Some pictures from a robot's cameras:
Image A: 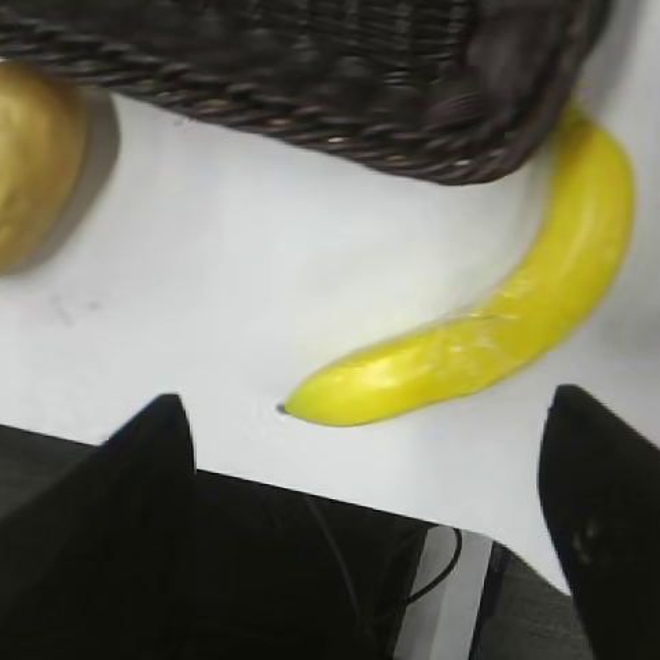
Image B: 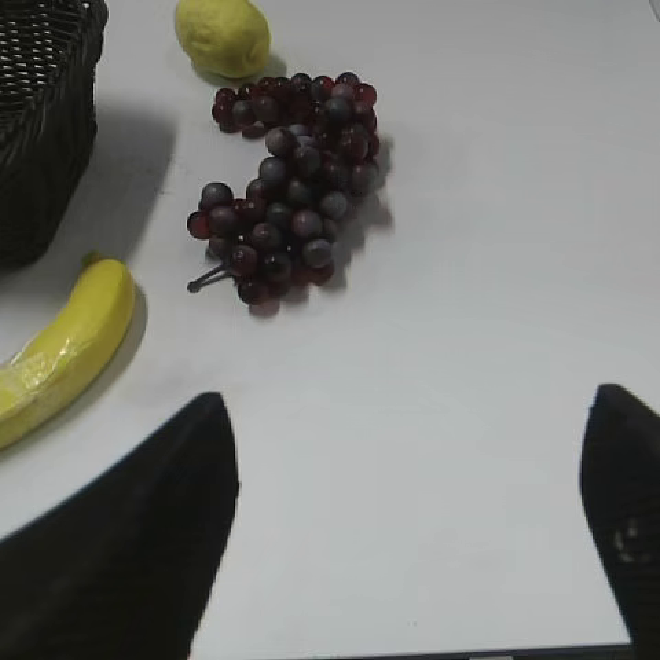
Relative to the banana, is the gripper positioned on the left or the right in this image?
right
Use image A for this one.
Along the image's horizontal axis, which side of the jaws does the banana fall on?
right
